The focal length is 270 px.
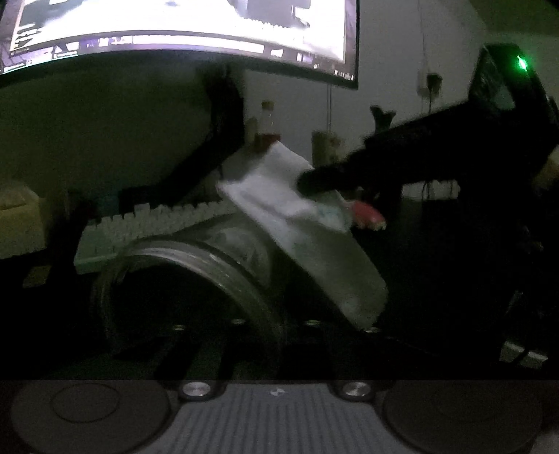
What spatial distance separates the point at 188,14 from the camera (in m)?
0.210

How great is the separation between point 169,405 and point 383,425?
5.0 centimetres

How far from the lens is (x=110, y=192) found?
0.425 m

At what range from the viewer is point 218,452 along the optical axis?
0.126 feet

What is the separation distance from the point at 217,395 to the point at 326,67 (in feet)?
1.292

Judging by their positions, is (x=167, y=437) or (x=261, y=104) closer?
(x=167, y=437)

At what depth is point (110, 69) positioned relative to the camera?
0.358m

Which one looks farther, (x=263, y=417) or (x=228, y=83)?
(x=228, y=83)

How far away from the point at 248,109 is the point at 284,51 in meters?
0.274

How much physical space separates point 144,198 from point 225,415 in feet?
1.583

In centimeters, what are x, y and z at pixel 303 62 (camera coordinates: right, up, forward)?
(3.1, 21.8, 31.0)

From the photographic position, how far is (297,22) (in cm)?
28.6

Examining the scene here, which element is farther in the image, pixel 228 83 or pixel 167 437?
pixel 228 83

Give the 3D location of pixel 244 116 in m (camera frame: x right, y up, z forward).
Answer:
(-0.074, 0.235, 0.540)

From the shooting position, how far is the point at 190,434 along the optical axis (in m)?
0.042

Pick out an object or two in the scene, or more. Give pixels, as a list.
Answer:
- clear glass jar (192, 284)
- white cloth (280, 204)

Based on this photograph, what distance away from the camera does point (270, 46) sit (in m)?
0.278

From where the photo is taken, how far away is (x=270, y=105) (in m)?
0.569
